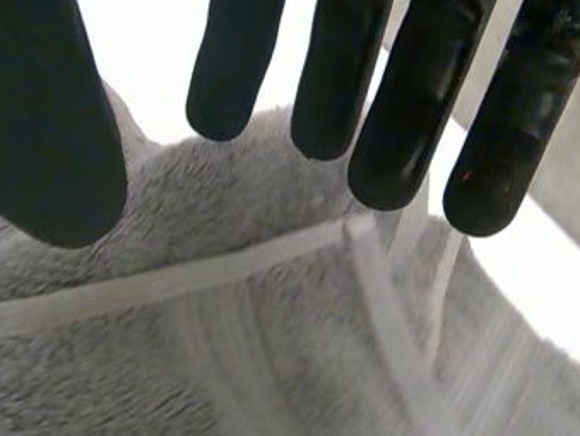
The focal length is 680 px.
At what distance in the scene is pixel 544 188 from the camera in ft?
2.14

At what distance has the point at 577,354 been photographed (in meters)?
0.47

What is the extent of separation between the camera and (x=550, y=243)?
0.59m

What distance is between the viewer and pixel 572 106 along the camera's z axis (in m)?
0.64
